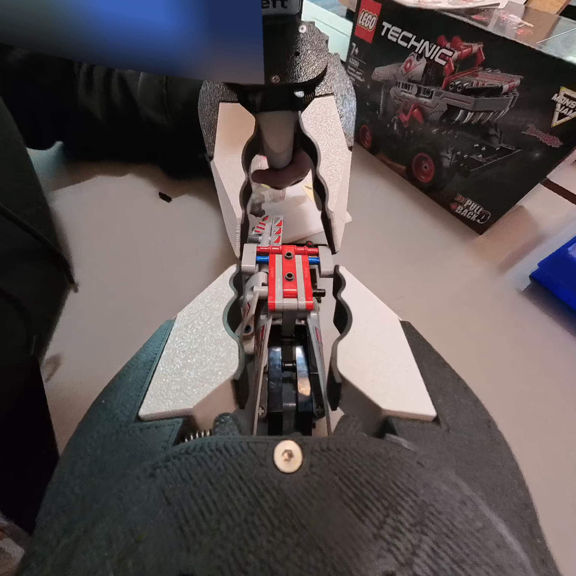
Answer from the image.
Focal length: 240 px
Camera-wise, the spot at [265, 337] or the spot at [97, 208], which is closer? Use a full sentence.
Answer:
Weighing the spot at [265, 337] against the spot at [97, 208] for camera distance, the nearer is the spot at [265, 337].
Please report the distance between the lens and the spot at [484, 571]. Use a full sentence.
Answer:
The depth of the spot at [484, 571] is 3.7 cm.
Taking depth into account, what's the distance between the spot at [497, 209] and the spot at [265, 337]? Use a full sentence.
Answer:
distance from the spot at [497, 209] to the spot at [265, 337] is roughly 28.1 cm
